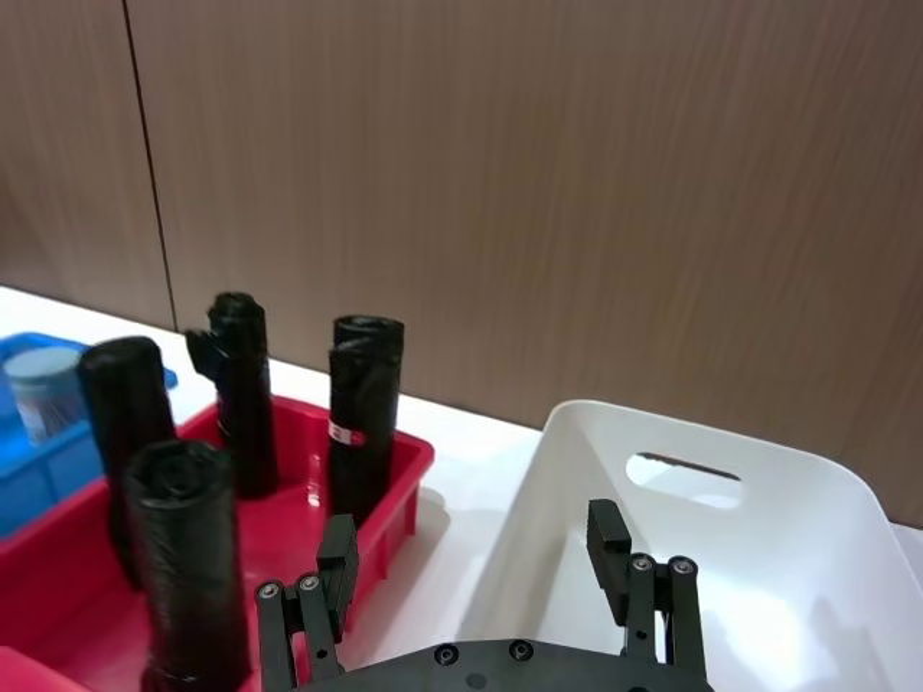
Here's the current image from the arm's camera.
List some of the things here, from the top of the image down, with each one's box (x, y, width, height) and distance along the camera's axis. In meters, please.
1. black plastic bag roll: [186, 293, 92, 206]; 0.385 m
2. black plastic bag roll: [329, 316, 75, 209]; 0.353 m
3. blue plastic bin: [0, 333, 102, 205]; 0.367 m
4. black plastic bag roll: [76, 337, 100, 253]; 0.299 m
5. clear plastic container: [3, 346, 82, 98]; 0.431 m
6. red plastic bin: [0, 398, 434, 294]; 0.334 m
7. white plastic bin: [459, 401, 464, 291]; 0.364 m
8. black plastic bag roll: [125, 440, 124, 252]; 0.218 m

